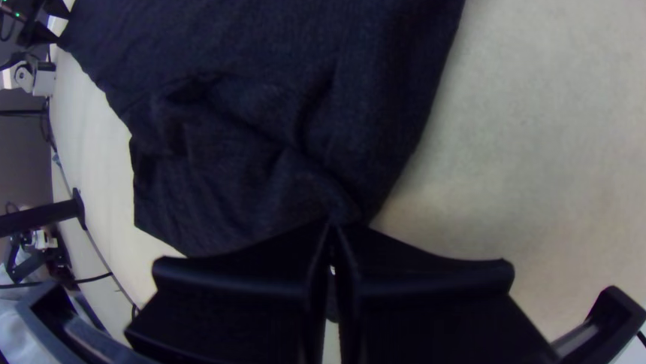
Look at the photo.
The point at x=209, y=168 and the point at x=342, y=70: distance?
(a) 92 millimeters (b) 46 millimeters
(a)

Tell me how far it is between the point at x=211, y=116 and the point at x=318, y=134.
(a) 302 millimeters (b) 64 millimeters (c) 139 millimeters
(b)

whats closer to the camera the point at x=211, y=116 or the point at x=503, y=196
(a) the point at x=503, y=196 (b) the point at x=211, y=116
(a)

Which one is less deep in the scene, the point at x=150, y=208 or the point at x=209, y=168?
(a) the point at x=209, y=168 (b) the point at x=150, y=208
(a)

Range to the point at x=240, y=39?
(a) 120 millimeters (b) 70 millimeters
(a)

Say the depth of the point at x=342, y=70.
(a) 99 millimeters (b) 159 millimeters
(a)

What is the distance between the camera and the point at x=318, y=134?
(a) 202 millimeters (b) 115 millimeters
(b)

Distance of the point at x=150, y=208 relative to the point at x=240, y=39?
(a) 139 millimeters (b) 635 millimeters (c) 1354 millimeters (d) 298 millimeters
(a)

